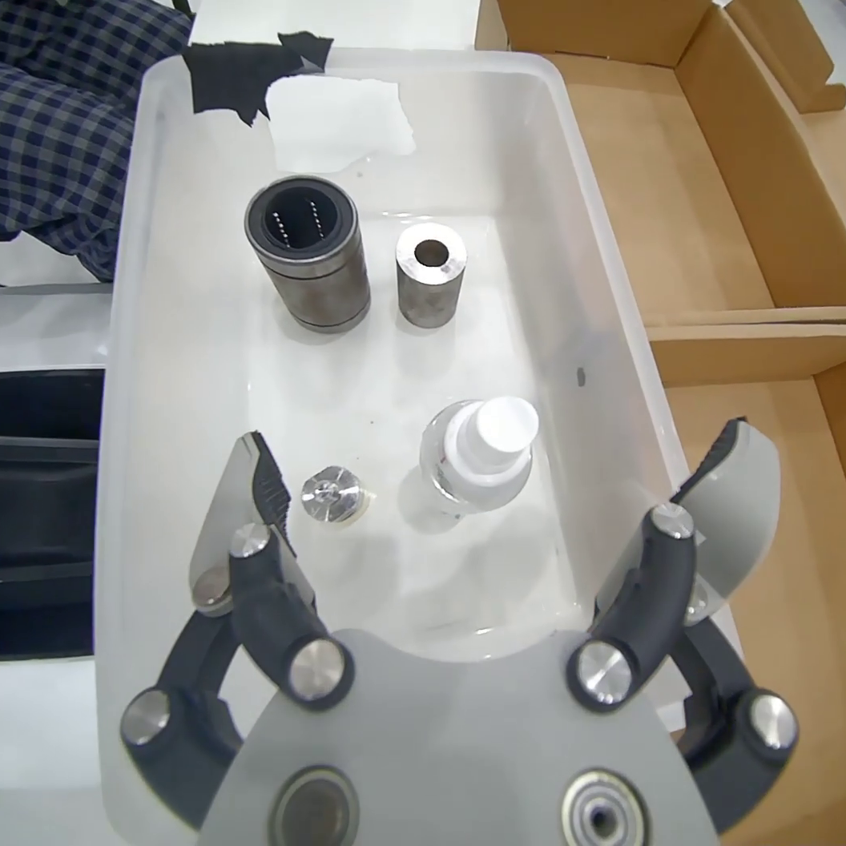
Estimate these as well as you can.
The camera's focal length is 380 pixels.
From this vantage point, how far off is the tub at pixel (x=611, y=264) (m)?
0.161 metres
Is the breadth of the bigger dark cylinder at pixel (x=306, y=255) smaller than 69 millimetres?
yes
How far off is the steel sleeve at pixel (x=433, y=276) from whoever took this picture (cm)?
20.0 centimetres
